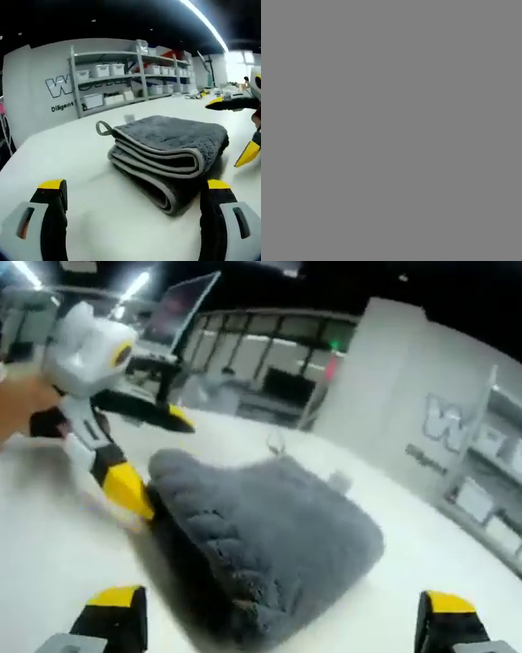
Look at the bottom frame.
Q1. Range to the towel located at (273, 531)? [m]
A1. 0.139 m

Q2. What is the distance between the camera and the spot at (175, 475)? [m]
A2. 0.149 m

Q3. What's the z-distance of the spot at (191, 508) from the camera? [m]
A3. 0.132 m

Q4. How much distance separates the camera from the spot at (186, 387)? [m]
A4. 2.590 m

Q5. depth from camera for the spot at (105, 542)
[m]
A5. 0.145 m

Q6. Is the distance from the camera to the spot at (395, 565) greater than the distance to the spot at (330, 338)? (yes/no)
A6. no

